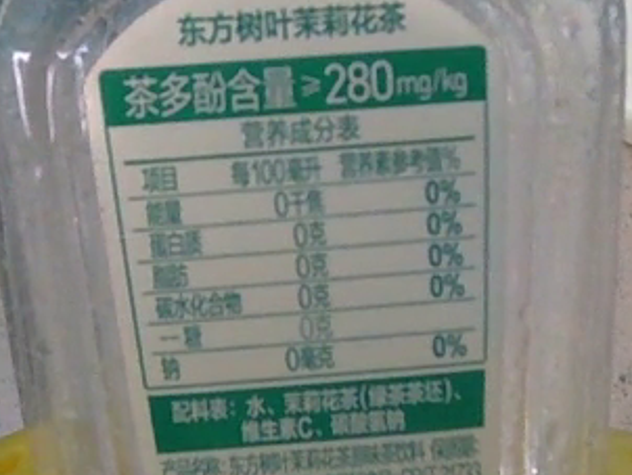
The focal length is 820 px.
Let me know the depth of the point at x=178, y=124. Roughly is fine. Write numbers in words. six centimetres
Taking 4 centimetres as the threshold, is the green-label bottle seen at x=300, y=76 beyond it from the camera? yes
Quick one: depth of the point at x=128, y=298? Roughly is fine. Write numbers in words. seven centimetres
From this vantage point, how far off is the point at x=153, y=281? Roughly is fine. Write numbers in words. seven centimetres
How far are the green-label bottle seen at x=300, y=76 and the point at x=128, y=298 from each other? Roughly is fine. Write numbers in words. two centimetres
